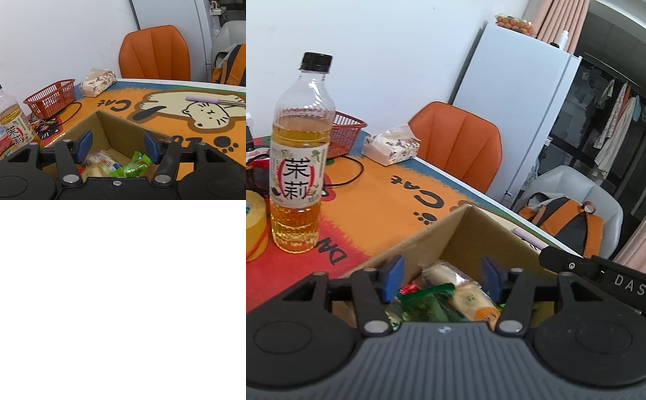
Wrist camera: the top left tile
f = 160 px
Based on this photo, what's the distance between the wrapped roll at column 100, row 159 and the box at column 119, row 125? 0.064 m
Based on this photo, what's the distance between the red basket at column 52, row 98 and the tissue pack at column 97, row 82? 0.185 m
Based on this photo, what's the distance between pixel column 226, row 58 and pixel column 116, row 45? 0.701 m
